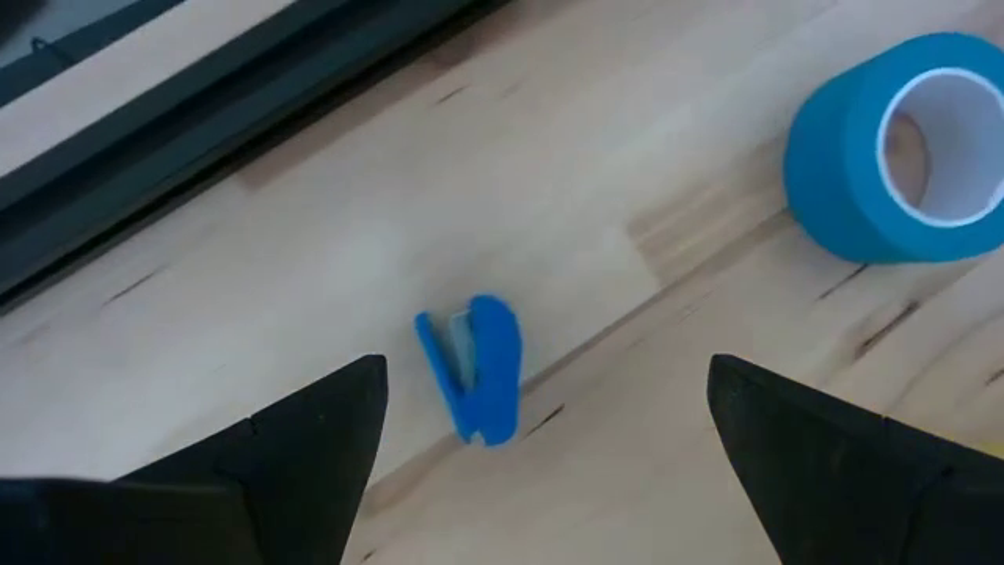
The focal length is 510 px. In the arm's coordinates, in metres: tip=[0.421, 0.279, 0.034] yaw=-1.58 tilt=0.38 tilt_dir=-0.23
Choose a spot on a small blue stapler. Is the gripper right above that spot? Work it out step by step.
Small blue stapler: pixel (479, 369)
Where the gripper would land: (529, 355)
Offset right in the picture ≈ -0.015 m
Offset up in the picture ≈ -0.001 m
Picture right, in the arm's axes = (cos(yaw), sin(yaw)) = (cos(-1.58), sin(-1.58)) = (-0.009, -1.000)
Picture up, in the arm's axes = (-sin(yaw), cos(yaw)) = (1.000, -0.009)
Move = offset right × picture right + offset up × picture up = -0.015 × (-0.009, -1.000) + (-0.001) × (1.000, -0.009) = (-0.001, 0.015) m
Goal = tip + move = (0.421, 0.279) + (-0.001, 0.015) = (0.420, 0.294) m
Length of the move = √((-0.001)² + 0.015²) = 0.015 m
Lined up (within 0.02 m)? 0.015 < 0.02, so yes
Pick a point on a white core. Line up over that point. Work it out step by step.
White core: pixel (909, 151)
Where the gripper would land: (529, 355)
Offset right in the picture ≈ 0.121 m
Offset up in the picture ≈ 0.063 m
Picture right, in the arm's axes = (cos(yaw), sin(yaw)) = (cos(-1.58), sin(-1.58)) = (-0.009, -1.000)
Picture up, in the arm's axes = (-sin(yaw), cos(yaw)) = (1.000, -0.009)
Move = offset right × picture right + offset up × picture up = 0.121 × (-0.009, -1.000) + 0.063 × (1.000, -0.009) = (0.062, -0.122) m
Goal = tip + move = (0.421, 0.279) + (0.062, -0.122) = (0.483, 0.157) m
Length of the move = √(0.062² + (-0.122)²) = 0.137 m
Lined up before the move (within 0.02 m)? 0.137 ≥ 0.02, so no
